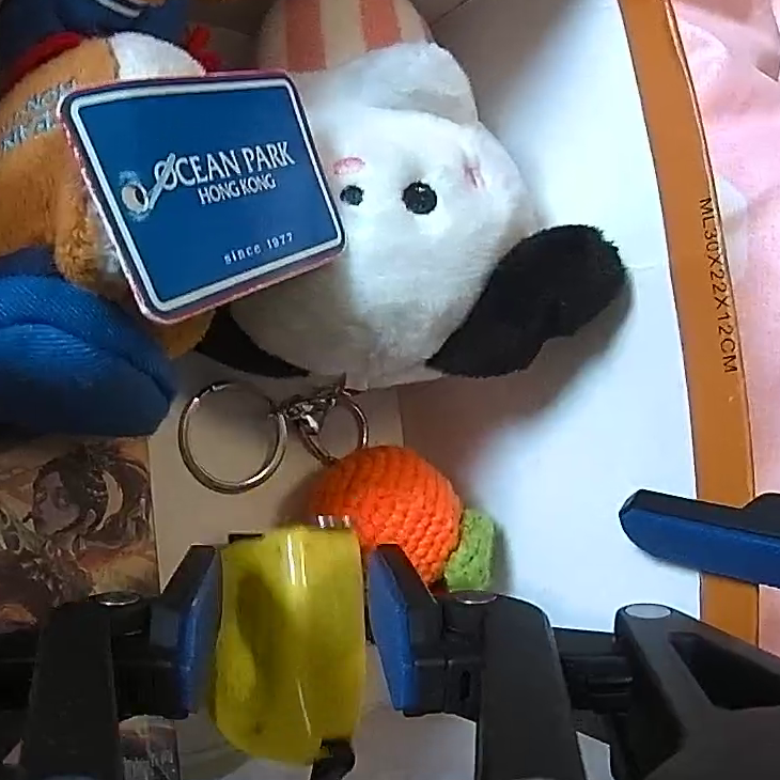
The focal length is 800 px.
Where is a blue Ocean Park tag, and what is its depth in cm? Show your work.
Location: (201, 189)
Endpoints: (171, 79), (246, 295)
Size in pixels = √((246 - 171)² + (295 - 79)²) = 229 px
Physical size ≈ 3.9 cm
Distance = focal length · physical size / size in pixels = 800 · 3.9 / 229 = 13.6 cm
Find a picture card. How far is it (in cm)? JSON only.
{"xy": [47, 516], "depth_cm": 15.7}
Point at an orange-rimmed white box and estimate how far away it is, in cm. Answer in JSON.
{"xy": [667, 111], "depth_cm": 16.8}
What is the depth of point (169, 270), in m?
0.119
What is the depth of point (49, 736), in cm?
6.9
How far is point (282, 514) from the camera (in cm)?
21.4
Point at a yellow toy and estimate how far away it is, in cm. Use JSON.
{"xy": [287, 643], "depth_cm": 13.3}
